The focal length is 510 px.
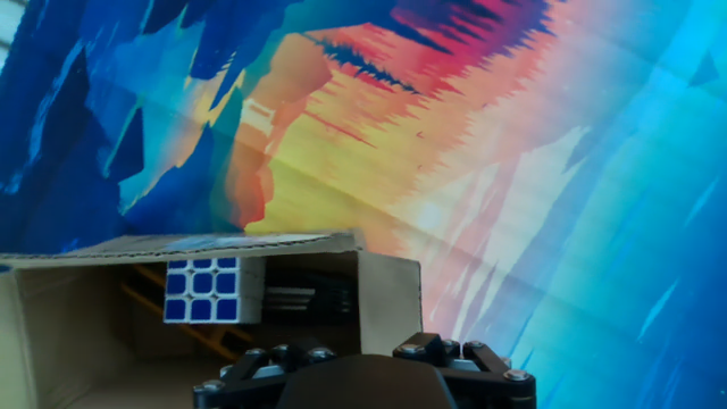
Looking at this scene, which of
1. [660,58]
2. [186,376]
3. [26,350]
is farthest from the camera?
[660,58]

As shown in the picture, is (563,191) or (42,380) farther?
(563,191)

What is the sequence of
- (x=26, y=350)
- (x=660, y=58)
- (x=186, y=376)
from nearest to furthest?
(x=26, y=350)
(x=186, y=376)
(x=660, y=58)

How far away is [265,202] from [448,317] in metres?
0.189

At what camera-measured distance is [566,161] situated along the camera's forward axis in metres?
0.443

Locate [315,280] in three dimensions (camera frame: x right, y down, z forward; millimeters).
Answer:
(-46, 59, 447)

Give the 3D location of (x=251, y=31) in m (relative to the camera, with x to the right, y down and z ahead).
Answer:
(-0.099, -0.154, 0.438)

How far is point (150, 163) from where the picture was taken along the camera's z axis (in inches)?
17.48

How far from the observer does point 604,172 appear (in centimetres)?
44.3

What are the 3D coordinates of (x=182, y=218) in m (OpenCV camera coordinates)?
(-0.161, 0.006, 0.447)

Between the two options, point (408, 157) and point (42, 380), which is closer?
point (42, 380)

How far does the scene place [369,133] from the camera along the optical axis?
442 millimetres

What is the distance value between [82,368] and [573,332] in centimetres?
39.5

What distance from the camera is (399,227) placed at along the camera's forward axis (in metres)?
0.447

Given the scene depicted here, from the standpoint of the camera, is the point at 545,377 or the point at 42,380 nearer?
the point at 42,380

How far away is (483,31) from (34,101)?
0.389 m

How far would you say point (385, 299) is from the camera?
29.2 cm

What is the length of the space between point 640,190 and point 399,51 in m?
0.239

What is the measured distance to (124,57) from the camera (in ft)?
1.442

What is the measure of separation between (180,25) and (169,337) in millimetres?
268

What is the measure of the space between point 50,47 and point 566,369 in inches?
20.77

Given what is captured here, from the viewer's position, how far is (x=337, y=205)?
446 mm

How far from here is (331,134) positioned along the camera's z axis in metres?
0.442
